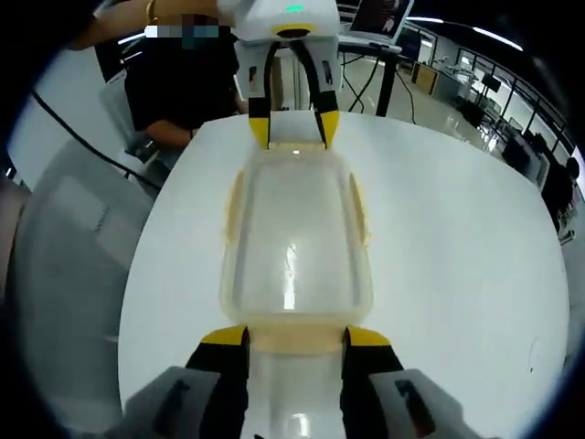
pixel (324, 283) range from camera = 149mm.
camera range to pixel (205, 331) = 132mm.
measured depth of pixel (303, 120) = 281mm.
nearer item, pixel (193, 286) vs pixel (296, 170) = Pixel (193, 286).
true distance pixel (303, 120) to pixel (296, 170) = 138mm.
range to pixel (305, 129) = 264mm.
